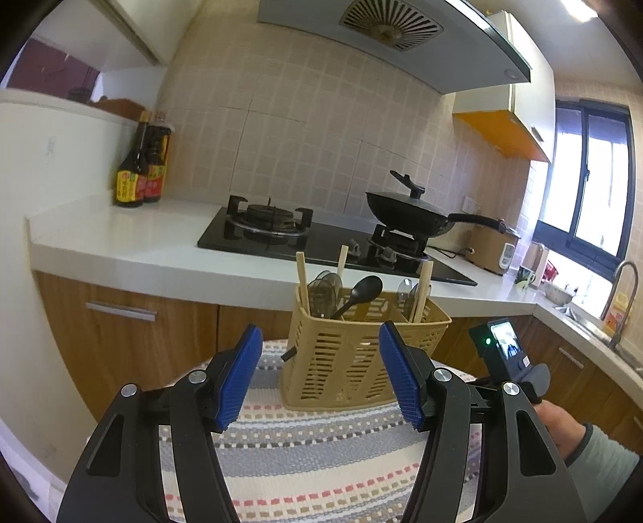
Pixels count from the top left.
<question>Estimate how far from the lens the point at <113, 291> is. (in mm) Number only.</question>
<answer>284</answer>
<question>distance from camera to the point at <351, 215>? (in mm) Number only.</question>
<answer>991</answer>
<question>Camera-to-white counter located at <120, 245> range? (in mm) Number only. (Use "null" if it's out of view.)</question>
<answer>302</answer>
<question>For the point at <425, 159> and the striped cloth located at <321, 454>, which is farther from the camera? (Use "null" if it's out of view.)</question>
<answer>point at <425, 159></answer>
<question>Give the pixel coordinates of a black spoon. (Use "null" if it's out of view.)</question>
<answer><357, 293></answer>
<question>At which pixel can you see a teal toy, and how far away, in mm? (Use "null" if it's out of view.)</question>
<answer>null</answer>
